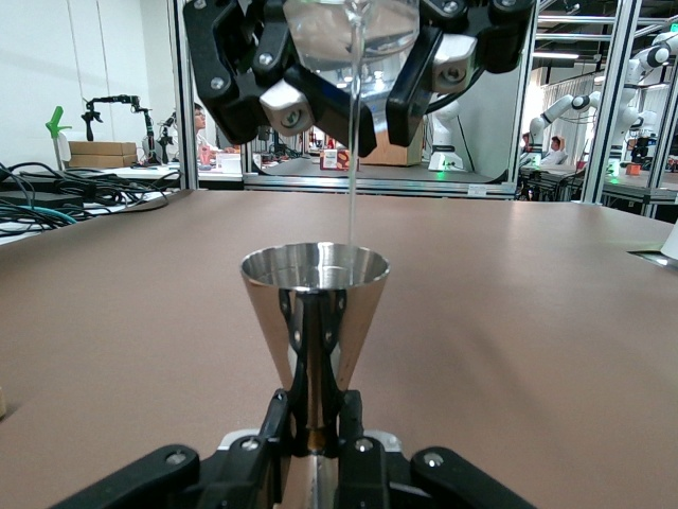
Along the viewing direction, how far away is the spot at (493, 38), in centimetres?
Roughly 19.9 centimetres
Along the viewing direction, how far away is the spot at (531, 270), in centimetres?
Roughly 53.4 centimetres
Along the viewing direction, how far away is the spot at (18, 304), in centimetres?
Roughly 37.7 centimetres
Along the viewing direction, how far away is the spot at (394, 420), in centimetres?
Roughly 23.6 centimetres
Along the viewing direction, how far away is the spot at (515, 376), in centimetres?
Roughly 28.5 centimetres
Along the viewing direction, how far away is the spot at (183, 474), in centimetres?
Roughly 10.6 centimetres
